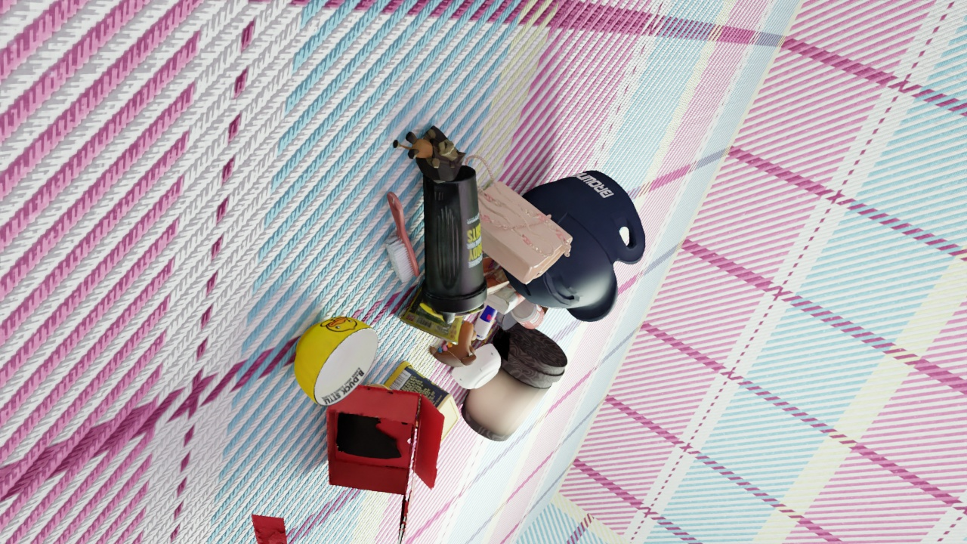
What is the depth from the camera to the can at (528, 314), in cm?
138.2
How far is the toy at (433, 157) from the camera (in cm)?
86.4
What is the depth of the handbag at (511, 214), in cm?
103.7
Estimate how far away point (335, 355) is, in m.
0.859
